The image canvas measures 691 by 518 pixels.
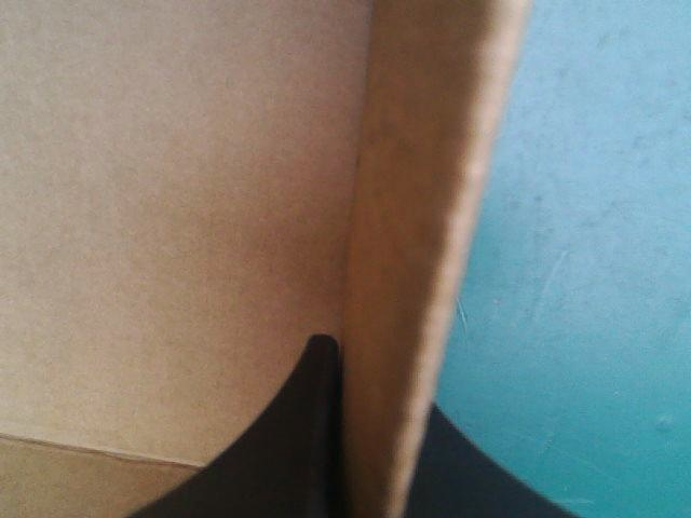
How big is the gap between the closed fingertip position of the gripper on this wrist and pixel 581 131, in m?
0.10

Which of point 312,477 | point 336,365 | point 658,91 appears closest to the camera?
point 312,477

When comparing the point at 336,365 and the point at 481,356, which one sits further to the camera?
the point at 481,356

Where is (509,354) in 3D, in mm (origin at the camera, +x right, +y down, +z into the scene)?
(53, 39, 173)

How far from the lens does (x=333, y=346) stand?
0.366 feet

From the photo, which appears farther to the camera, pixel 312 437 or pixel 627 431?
pixel 627 431

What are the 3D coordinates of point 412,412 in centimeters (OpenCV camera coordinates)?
(1.1, 2.9, 8.6)

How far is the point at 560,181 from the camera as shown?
0.16m

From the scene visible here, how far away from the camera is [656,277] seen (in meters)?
0.16

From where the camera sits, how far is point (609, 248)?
0.16m

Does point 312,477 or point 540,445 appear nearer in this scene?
point 312,477

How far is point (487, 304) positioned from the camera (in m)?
0.17

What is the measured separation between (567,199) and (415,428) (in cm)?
10.5

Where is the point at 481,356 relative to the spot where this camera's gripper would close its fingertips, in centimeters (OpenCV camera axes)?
(4.3, 0.8, 5.2)

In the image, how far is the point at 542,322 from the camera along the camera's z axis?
17.0cm

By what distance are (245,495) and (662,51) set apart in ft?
0.51

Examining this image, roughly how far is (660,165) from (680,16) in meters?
0.04

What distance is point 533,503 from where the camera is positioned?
6.2cm

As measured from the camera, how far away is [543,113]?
0.513 ft

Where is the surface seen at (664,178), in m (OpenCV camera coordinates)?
(0.094, -0.016, 0.158)

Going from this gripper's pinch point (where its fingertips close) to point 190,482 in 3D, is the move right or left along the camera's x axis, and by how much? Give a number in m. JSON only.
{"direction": "left", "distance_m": 0.020}

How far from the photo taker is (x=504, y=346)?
6.80 inches

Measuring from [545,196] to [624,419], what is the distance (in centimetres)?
7.9

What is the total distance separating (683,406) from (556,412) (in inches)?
1.56

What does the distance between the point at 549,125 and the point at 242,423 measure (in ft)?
0.43

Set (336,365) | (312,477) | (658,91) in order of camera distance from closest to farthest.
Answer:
(312,477)
(336,365)
(658,91)

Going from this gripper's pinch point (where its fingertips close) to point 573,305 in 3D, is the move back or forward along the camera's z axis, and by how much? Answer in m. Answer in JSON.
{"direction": "forward", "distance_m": 0.046}
